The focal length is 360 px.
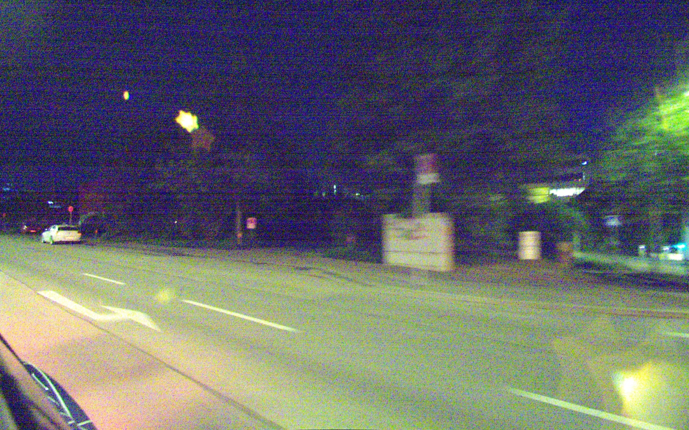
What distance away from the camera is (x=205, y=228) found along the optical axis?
21.6m

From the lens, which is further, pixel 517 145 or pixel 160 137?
pixel 160 137

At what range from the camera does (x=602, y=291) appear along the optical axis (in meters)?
8.03

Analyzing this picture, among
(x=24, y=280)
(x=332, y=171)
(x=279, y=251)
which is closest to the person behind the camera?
(x=24, y=280)

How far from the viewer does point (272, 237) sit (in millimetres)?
27916

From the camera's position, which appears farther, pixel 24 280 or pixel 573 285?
pixel 24 280

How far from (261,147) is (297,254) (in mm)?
5832

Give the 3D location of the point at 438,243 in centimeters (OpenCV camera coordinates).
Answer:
(302, 89, 1089)

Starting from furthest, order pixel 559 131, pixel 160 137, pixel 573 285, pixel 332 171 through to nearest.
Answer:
pixel 160 137 > pixel 332 171 > pixel 559 131 > pixel 573 285

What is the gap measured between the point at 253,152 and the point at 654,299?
18695mm

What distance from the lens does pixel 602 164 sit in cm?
1595

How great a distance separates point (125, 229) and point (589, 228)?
108 feet

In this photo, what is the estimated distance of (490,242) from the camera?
11.5m

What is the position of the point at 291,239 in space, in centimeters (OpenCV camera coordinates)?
(-367, 189, 2740)

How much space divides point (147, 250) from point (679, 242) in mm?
55940

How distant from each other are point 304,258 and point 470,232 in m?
6.56

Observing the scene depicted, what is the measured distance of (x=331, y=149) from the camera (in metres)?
14.6

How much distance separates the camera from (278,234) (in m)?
27.9

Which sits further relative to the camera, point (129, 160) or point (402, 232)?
point (129, 160)

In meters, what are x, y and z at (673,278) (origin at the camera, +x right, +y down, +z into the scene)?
(12.73, 2.40, 13.63)

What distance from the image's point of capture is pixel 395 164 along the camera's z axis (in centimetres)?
1035

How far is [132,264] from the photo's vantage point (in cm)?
1343

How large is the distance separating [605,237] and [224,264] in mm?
47903
